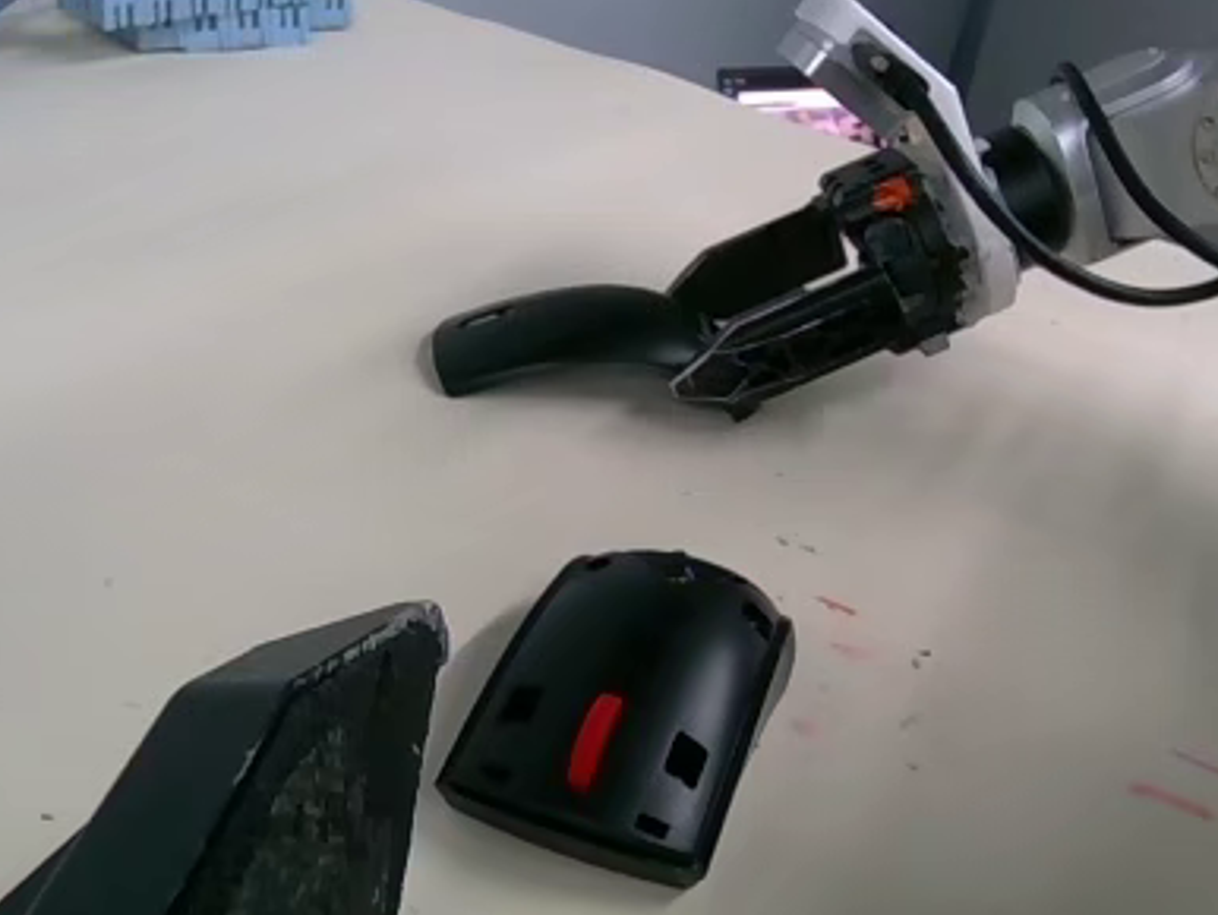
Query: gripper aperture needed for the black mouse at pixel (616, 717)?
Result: ~55 millimeters
